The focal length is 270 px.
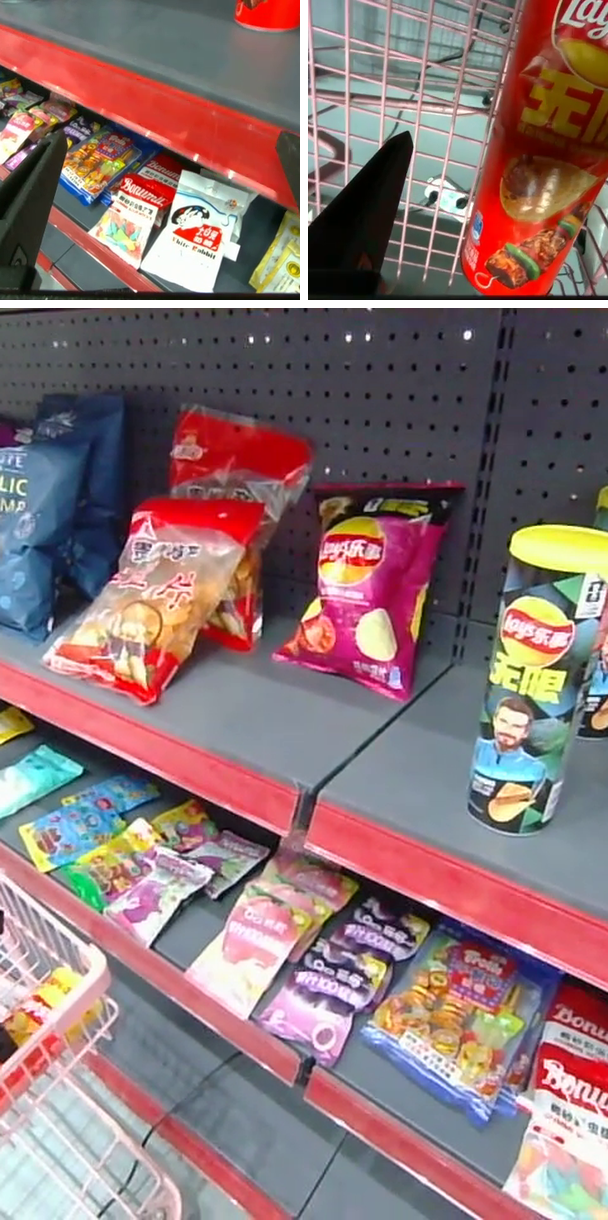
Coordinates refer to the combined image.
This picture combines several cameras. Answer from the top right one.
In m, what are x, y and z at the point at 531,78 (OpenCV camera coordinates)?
(0.032, -0.031, 0.115)

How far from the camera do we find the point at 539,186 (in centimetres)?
12.7

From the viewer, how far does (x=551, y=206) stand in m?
0.130

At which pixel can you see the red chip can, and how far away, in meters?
(567, 167), 0.120 meters

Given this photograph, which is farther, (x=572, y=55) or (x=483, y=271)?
(x=483, y=271)

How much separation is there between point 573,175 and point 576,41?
0.059 metres

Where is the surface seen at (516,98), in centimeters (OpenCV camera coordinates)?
(2.7, -2.3, 12.3)

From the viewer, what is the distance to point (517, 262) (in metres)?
0.148

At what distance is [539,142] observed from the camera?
12.1 centimetres

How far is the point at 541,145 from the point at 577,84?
0.031 metres

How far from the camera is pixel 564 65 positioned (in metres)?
0.105

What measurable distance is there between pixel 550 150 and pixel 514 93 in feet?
0.101

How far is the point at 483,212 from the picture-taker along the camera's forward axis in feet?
0.503

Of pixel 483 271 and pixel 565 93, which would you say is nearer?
pixel 565 93

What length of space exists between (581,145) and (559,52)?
41 millimetres

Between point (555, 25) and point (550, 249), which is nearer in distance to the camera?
point (555, 25)

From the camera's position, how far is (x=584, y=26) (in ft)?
0.322

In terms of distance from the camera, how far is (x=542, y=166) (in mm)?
124
